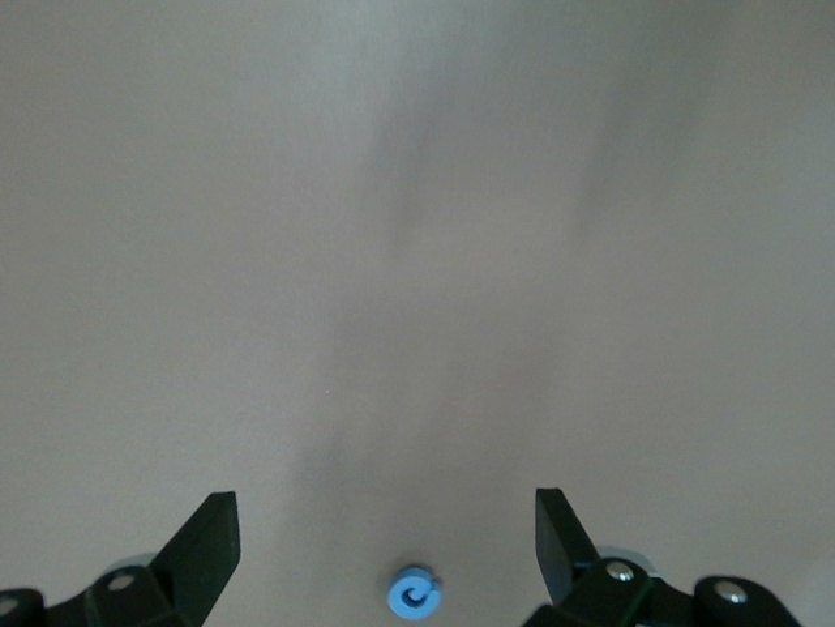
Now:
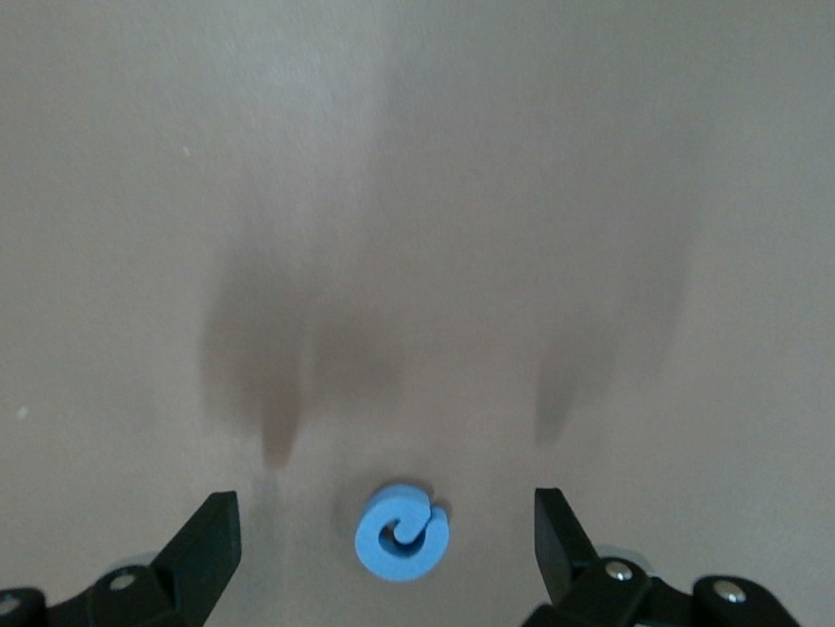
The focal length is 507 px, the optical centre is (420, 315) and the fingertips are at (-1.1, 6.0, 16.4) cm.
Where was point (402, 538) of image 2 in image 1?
[414, 597]
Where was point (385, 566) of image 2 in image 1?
[405, 612]
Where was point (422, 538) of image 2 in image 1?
[426, 597]
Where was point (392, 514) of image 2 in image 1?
[407, 585]
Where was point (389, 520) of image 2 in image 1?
[406, 588]
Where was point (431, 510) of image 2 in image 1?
[431, 582]
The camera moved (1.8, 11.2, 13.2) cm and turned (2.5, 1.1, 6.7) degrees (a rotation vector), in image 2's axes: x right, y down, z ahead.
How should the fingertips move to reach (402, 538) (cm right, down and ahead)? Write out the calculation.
Same point in image 1: (414, 597)
Lens distortion: small
With the camera's turn undone = (414, 597) rotated by (-2.5, -1.1, -6.7) degrees = (439, 626)
Disparity in y = 626 - 538 = 88 px
Pixels from centre = 626 - 315 = 311 px
Depth = (focal length * move down - pixels from centre * move ahead) / disparity = (507 * 11.2 - 311 * 13.2) / 88 = (5678.4 - 4105.2) / 88 = 1573.2 / 88 = 17.9 cm
Right of the camera = (x - centre x) * depth / focal length = (402 - 420) * 17.9 / 507 = -0.6 cm
Down from the camera = (y - centre y) * depth / focal length = (538 - 315) * 17.9 / 507 = 7.9 cm
Offset = (right, down, depth) - fingertips = (-0.6, 7.9, 17.9) - (-1.1, 6.0, 16.4) = (0.5, 1.9, 1.5) cm
Between the fingers? no
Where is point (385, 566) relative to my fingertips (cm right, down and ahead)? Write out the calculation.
Same point in image 1: (405, 612)
Lens distortion: small
With the camera's turn undone = (405, 612) rotated by (-2.5, -1.1, -6.7) degrees = (432, 643)
Disparity in y = 643 - 566 = 77 px
Pixels from centre = 643 - 315 = 328 px
Depth = (focal length * move down - pixels from centre * move ahead) / disparity = (507 * 11.2 - 328 * 13.2) / 77 = (5678.4 - 4329.6) / 77 = 1348.8 / 77 = 17.5 cm
Right of the camera = (x - centre x) * depth / focal length = (385 - 420) * 17.5 / 507 = -1.2 cm
Down from the camera = (y - centre y) * depth / focal length = (566 - 315) * 17.5 / 507 = 8.7 cm
Offset = (right, down, depth) - fingertips = (-1.2, 8.7, 17.5) - (-1.1, 6.0, 16.4) = (-0.1, 2.7, 1.1) cm
Between the fingers? no
